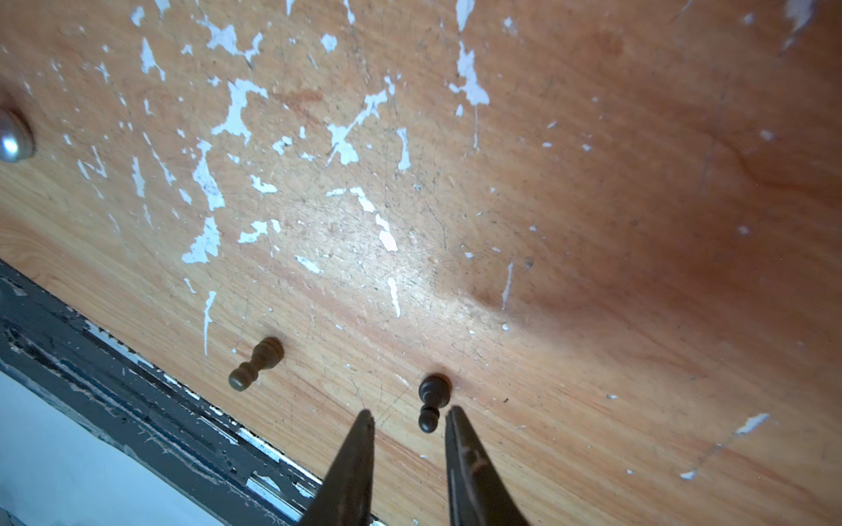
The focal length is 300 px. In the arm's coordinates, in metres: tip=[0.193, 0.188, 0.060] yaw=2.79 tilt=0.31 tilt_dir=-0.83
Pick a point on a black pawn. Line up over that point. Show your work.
Black pawn: pixel (430, 400)
Going straight down, the gripper lands at: (442, 336)
Gap right in the picture: about -0.003 m
Gap up in the picture: about -0.027 m
Picture right, in the arm's axes = (cos(yaw), sin(yaw)) = (cos(2.79), sin(2.79)) = (-0.939, 0.344)
Picture up, in the arm's axes = (-sin(yaw), cos(yaw)) = (-0.344, -0.939)
Move = gap right * picture right + gap up * picture up = -0.003 * (-0.939, 0.344) + (-0.027) * (-0.344, -0.939) = (0.012, 0.024) m
New position = tip + move = (0.193, 0.188) + (0.012, 0.024) = (0.205, 0.212) m
Distance to move = sqrt(0.012^2 + 0.024^2) = 0.027 m
Lined up already (within 0.02 m)? 0.027 >= 0.02, so no
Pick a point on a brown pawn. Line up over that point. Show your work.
Brown pawn: pixel (255, 364)
Going straight down, the gripper lands at: (442, 336)
Gap right in the picture: about -0.100 m
Gap up in the picture: about -0.025 m
Picture right, in the arm's axes = (cos(yaw), sin(yaw)) = (cos(2.79), sin(2.79)) = (-0.939, 0.344)
Picture up, in the arm's axes = (-sin(yaw), cos(yaw)) = (-0.344, -0.939)
Move = gap right * picture right + gap up * picture up = -0.100 * (-0.939, 0.344) + (-0.025) * (-0.344, -0.939) = (0.102, -0.011) m
New position = tip + move = (0.193, 0.188) + (0.102, -0.011) = (0.295, 0.177) m
Distance to move = sqrt(0.102^2 + (-0.011)^2) = 0.103 m
Lined up already (within 0.02 m)? 0.103 >= 0.02, so no
